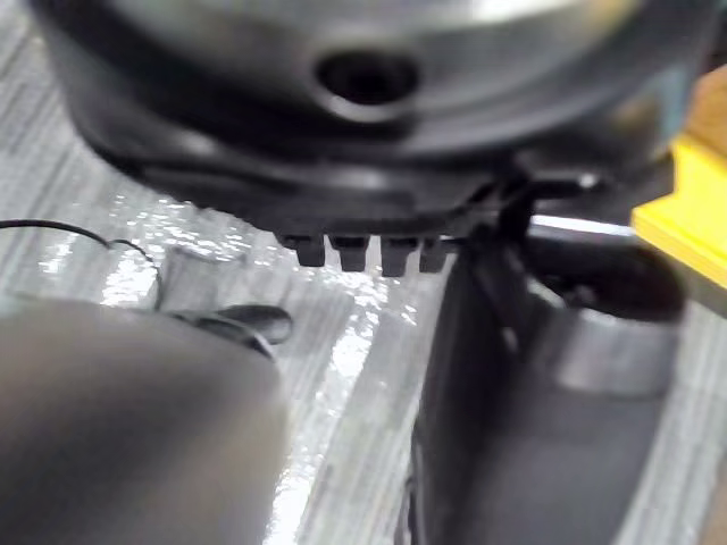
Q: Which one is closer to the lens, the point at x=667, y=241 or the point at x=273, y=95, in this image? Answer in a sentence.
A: It looks like the point at x=273, y=95 is nearer.
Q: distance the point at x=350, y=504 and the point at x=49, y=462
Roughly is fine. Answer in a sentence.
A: It's about 71 centimeters.
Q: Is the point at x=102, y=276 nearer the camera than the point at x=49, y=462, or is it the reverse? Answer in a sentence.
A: The point at x=49, y=462 is in front.
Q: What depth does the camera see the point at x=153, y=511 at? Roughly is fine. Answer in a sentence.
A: Its depth is about 11 centimeters.
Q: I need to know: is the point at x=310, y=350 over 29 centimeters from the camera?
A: Yes.
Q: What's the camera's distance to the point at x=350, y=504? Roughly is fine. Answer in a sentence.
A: The camera is 68 centimeters from the point at x=350, y=504.
